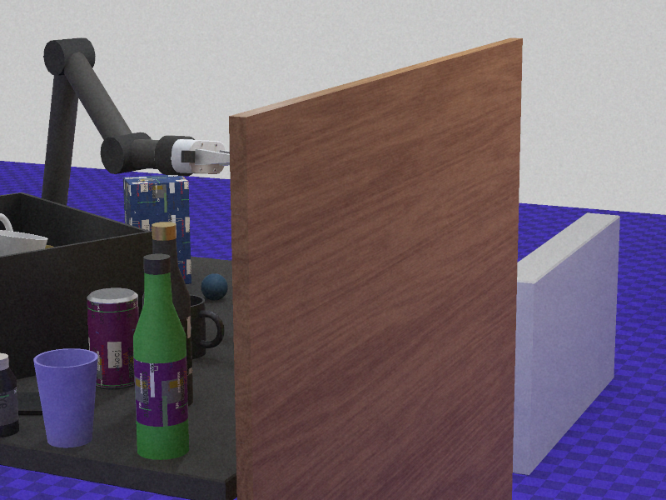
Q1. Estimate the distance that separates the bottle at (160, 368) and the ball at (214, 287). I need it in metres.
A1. 0.68 metres

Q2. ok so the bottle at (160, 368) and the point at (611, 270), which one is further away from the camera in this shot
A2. the point at (611, 270)

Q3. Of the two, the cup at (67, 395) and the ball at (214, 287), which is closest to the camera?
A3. the cup

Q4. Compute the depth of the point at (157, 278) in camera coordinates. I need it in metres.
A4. 1.67 metres

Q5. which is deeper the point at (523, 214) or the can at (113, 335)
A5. the point at (523, 214)

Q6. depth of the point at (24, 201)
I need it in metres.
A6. 2.36 metres

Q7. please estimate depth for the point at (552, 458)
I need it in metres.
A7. 3.57 metres

